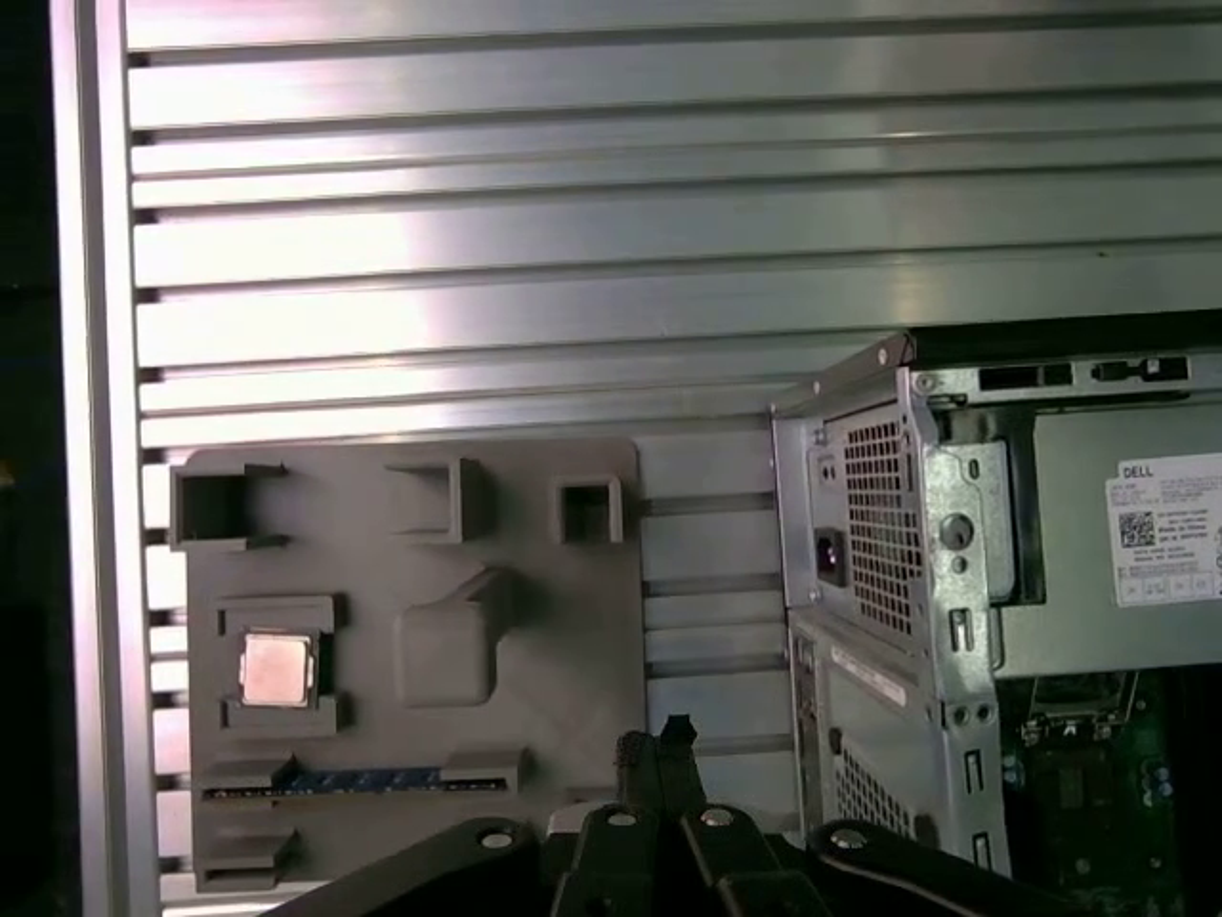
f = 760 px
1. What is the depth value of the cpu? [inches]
~13.7 inches
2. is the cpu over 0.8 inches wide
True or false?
true
